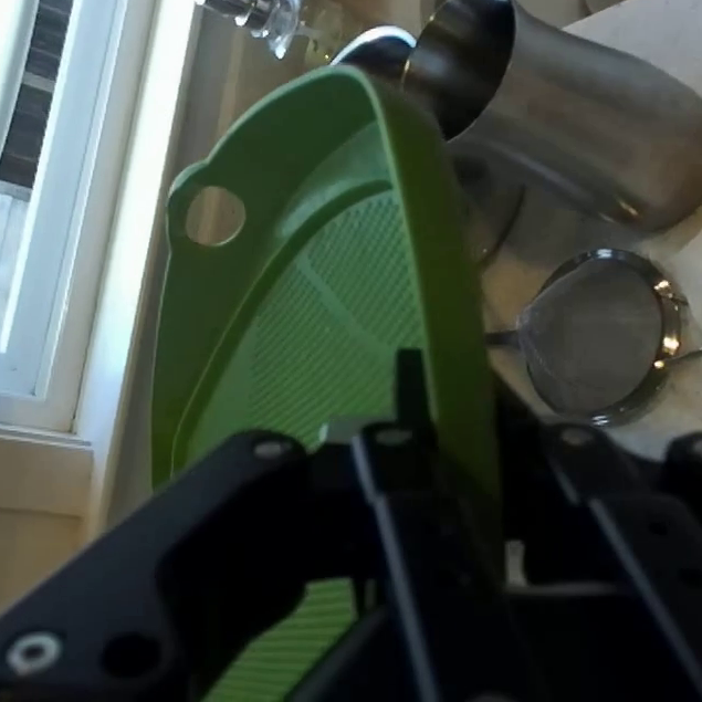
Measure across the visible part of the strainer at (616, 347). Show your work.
True span ≈ 7.7 cm
Edges: (542, 287), (661, 383)
Apparent span = sqrt((661 - 542)^2 + (383 - 287)^2) = 153 px
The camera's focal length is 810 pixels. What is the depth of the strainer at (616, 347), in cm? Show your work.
Distance from the camera = focal length * true span / apparent span = 810 * 7.7 / 153 = 40.8 cm
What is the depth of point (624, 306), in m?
0.426
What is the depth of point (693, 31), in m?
0.441
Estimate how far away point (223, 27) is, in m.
0.702
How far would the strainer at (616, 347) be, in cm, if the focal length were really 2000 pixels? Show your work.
Distance from the camera = focal length * true span / apparent span = 2000 * 7.7 / 153 = 100.7 cm
